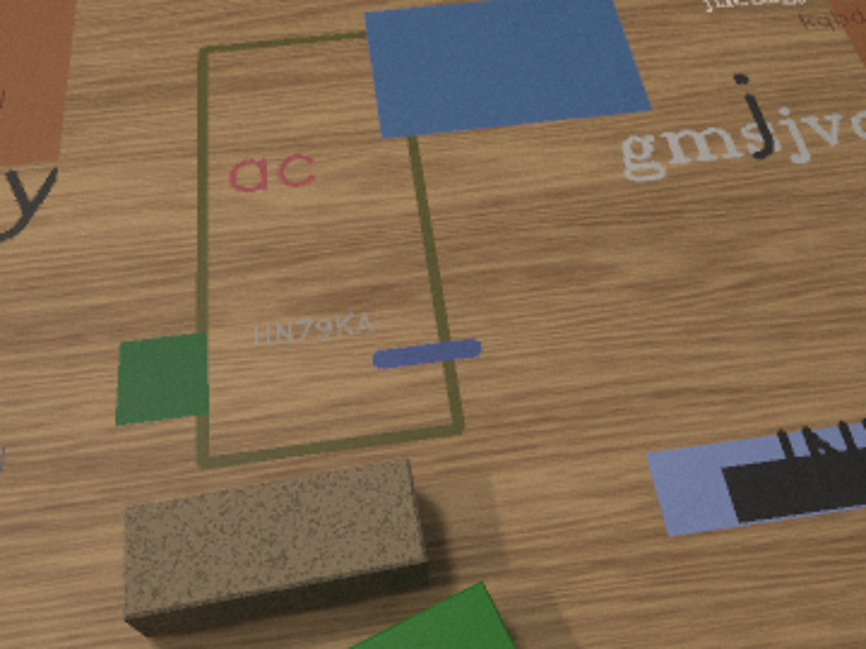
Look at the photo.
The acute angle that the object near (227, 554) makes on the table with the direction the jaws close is 10°.
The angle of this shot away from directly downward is 31°.
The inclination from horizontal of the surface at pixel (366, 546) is 0°.
